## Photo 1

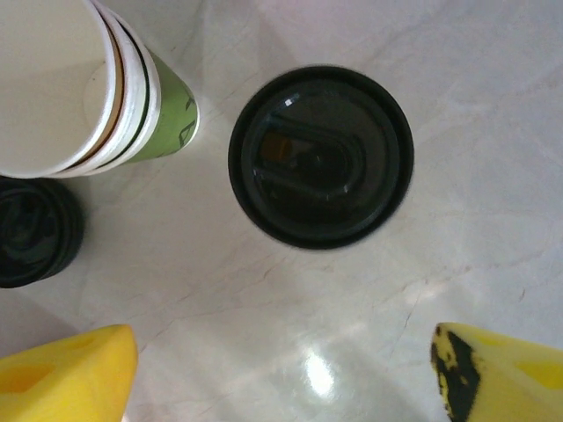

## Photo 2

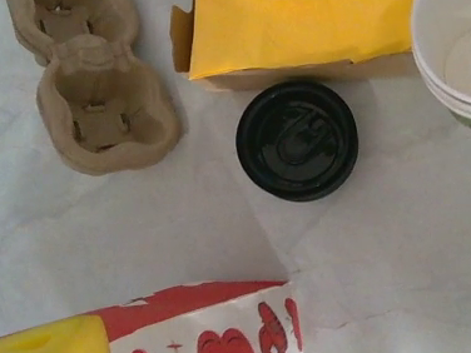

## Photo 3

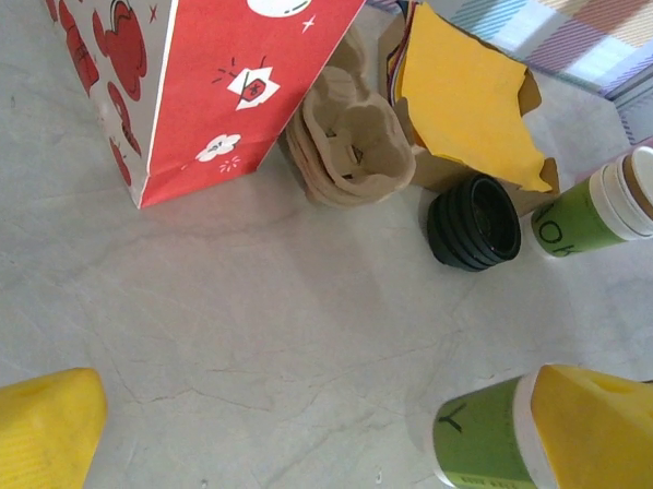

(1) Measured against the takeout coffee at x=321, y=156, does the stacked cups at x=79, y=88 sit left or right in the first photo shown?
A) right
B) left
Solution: B
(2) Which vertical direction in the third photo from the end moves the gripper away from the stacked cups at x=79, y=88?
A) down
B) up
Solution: A
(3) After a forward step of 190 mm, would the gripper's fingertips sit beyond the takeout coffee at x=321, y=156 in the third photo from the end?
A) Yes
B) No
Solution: A
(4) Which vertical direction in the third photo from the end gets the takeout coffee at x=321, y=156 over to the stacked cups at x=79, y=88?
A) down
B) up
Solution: B
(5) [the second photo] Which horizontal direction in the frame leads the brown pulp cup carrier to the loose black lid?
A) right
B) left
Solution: A
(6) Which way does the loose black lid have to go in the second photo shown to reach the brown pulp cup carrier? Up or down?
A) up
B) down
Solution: A
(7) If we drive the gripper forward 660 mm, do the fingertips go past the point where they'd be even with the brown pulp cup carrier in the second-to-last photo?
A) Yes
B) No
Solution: A
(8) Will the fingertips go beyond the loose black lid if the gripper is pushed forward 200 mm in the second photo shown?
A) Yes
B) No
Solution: B
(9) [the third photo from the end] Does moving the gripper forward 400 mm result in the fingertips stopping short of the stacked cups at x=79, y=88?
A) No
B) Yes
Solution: A
